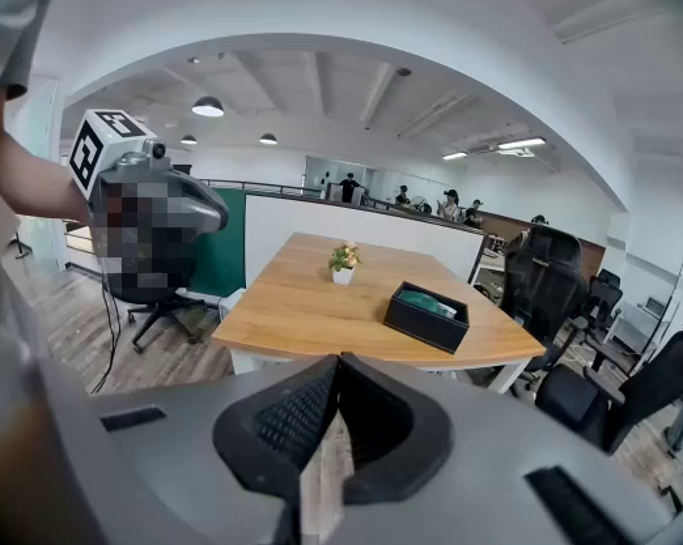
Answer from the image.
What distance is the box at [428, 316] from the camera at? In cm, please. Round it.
47 centimeters
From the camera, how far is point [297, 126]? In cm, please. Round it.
505 centimeters
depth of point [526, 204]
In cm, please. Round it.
365 centimeters
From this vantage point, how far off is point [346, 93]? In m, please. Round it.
3.85 meters
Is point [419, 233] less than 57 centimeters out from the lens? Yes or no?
no
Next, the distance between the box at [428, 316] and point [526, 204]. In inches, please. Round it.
224 inches
